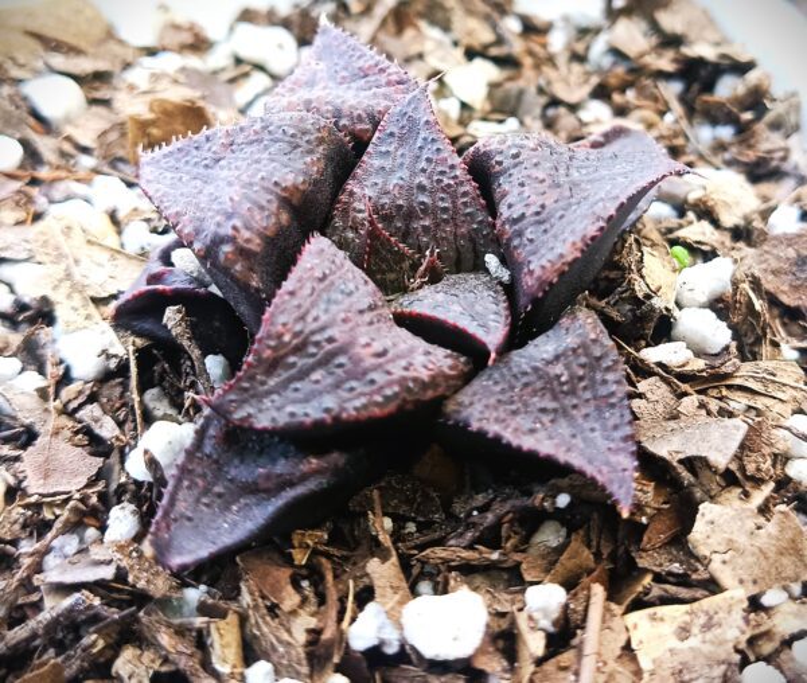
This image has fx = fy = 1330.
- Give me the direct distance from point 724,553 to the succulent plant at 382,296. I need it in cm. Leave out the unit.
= 3.4
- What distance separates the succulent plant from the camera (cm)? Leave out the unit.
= 10.6
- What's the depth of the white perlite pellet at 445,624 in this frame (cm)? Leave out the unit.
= 10.1
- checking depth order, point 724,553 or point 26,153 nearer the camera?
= point 724,553
